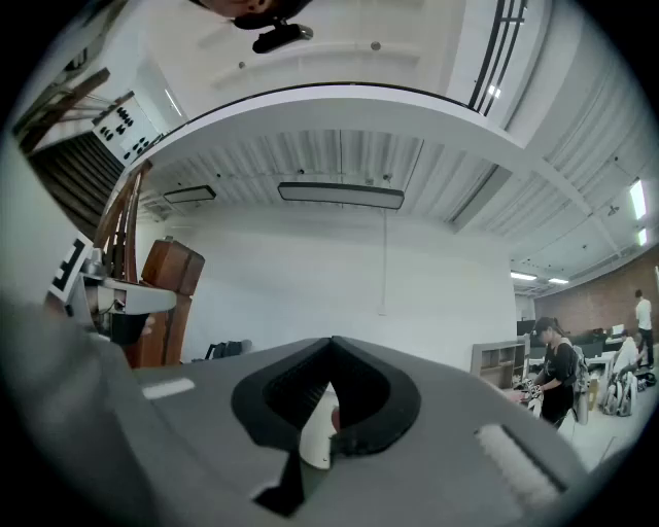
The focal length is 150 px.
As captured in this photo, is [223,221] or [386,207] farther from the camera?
[223,221]

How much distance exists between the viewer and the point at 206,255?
1816 mm

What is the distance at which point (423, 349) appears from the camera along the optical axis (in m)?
1.271

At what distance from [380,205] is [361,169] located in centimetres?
43.1

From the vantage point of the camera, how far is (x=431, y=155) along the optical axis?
1.058 meters

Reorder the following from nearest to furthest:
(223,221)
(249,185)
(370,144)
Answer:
(370,144) → (249,185) → (223,221)

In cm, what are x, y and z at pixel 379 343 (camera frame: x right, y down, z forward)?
(46.0, 77.6, 133.5)

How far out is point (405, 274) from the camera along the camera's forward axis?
1565 millimetres

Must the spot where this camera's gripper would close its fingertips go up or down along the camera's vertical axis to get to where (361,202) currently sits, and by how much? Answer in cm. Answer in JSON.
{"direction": "up", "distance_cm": 58.4}

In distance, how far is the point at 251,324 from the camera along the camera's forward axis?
4.788 feet

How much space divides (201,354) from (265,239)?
5.293 feet

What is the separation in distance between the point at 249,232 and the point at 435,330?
2.461 meters

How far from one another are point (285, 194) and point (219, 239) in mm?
1292

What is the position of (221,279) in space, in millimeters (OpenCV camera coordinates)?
(-1336, 221, 1670)

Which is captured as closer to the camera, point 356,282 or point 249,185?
point 356,282

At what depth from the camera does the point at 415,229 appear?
1761 mm

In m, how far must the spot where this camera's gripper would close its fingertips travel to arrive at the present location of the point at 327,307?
1.443

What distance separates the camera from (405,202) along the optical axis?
1.660 m

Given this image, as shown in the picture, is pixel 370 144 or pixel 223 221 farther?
pixel 223 221

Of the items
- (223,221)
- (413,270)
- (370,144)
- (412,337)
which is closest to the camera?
(370,144)

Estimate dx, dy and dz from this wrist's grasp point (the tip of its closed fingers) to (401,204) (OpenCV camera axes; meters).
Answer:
(0.623, -0.556, 1.144)

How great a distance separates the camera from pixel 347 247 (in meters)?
1.721

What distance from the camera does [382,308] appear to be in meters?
1.452

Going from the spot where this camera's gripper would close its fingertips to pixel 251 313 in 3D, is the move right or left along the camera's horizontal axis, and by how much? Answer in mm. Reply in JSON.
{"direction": "left", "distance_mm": 837}

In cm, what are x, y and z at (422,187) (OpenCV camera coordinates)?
(96.7, -77.7, 140.7)

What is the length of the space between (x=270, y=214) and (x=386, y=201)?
4.914 feet

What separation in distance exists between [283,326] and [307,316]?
26.3 cm
